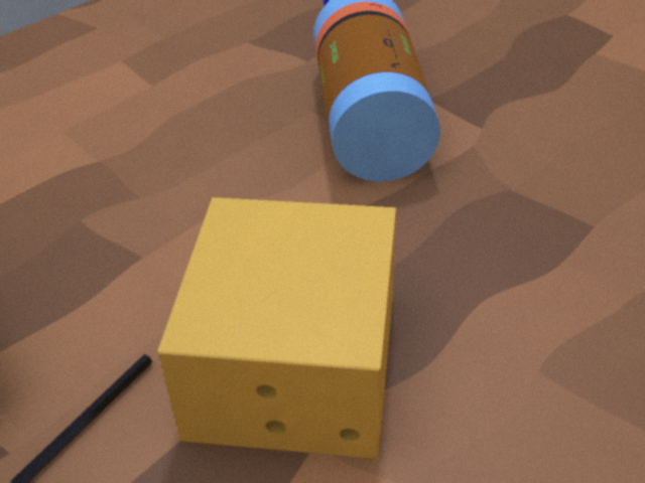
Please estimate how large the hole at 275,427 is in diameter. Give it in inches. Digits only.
0.3

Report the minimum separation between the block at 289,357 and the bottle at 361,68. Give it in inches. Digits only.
2.7

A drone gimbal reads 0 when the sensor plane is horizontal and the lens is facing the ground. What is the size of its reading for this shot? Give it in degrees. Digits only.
48

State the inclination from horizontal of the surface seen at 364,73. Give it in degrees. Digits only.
19

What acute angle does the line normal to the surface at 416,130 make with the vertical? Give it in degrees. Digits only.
90

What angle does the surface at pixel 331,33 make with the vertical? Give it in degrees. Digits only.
43

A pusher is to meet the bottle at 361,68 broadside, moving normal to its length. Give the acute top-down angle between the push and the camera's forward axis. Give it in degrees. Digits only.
85

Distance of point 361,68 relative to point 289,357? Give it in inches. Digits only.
6.4

